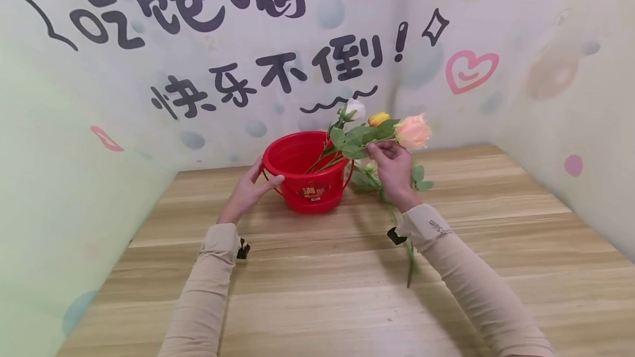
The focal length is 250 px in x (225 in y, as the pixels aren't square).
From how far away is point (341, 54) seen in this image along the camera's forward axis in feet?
1.811

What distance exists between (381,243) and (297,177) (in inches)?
9.26

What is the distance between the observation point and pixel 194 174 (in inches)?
31.06

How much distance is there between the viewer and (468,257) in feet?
1.145

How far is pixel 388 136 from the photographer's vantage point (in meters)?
0.479

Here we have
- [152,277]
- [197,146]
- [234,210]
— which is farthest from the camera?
[197,146]

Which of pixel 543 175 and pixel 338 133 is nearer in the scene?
pixel 338 133

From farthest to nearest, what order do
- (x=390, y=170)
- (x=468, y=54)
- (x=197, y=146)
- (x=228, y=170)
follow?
1. (x=228, y=170)
2. (x=197, y=146)
3. (x=468, y=54)
4. (x=390, y=170)

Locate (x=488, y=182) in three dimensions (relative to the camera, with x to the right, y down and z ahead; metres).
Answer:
(0.431, 0.010, 0.628)

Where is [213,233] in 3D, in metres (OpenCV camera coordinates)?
(-0.172, 0.099, 0.414)

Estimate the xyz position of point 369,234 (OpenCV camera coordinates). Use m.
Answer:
(0.114, 0.137, 0.551)

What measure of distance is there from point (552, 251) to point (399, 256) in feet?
0.926

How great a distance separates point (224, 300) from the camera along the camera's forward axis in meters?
0.388

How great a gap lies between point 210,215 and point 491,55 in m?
0.817

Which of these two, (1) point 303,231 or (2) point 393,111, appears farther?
(2) point 393,111

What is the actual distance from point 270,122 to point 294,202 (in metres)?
0.266

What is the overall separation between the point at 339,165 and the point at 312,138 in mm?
122

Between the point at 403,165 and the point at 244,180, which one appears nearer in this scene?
the point at 403,165

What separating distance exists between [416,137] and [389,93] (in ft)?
0.882

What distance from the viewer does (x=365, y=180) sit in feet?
2.172

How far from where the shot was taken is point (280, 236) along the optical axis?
0.576 meters

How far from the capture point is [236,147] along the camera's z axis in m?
0.742

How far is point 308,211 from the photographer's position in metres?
0.590
